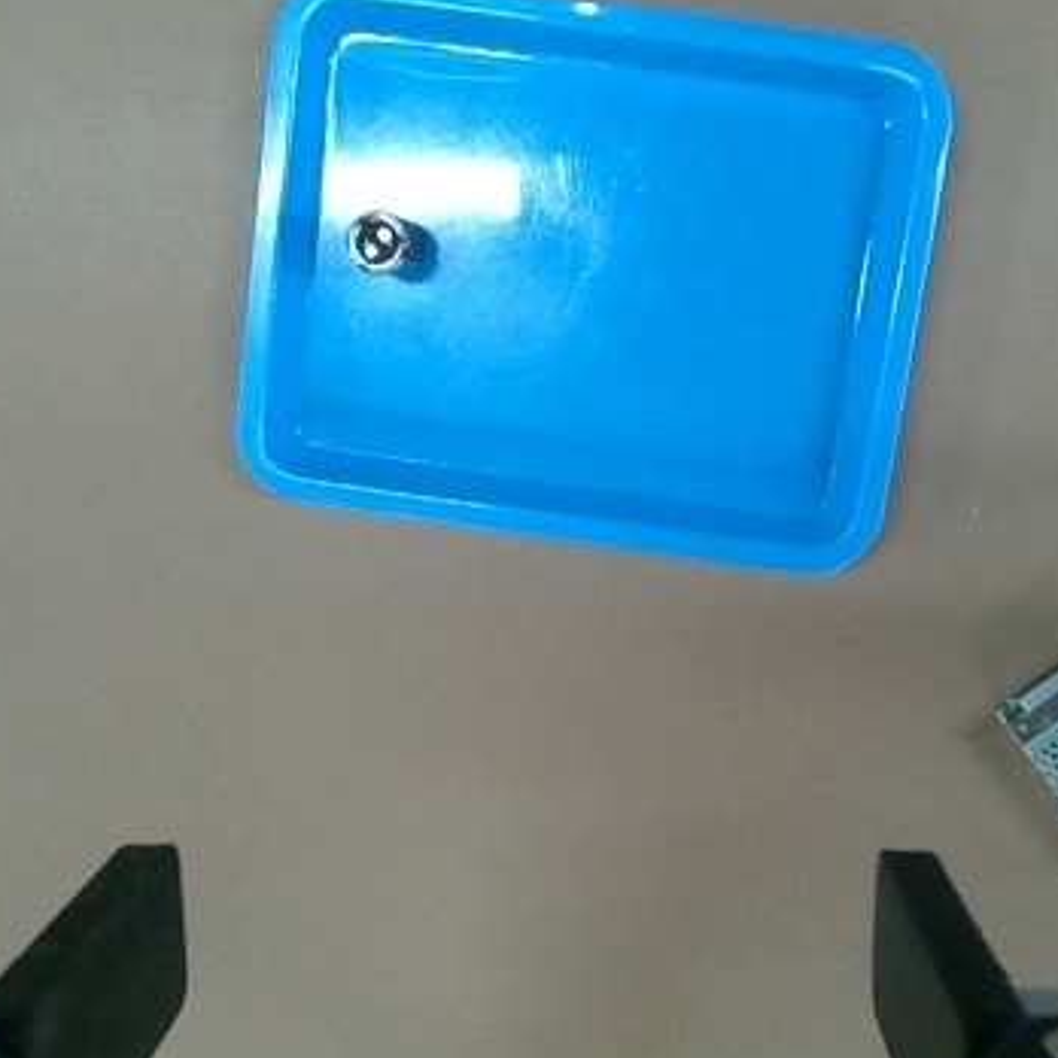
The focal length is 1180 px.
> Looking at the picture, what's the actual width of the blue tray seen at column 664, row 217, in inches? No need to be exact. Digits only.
13
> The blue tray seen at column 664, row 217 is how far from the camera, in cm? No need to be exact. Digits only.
61
